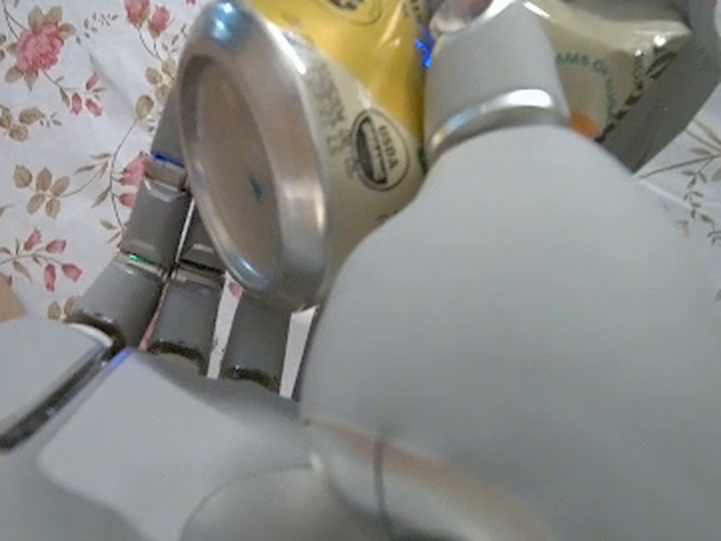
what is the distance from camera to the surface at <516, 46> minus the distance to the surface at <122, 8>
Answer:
-36.0 cm
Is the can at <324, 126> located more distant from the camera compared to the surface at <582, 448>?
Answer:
Yes
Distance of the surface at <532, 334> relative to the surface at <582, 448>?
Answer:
1.1 cm
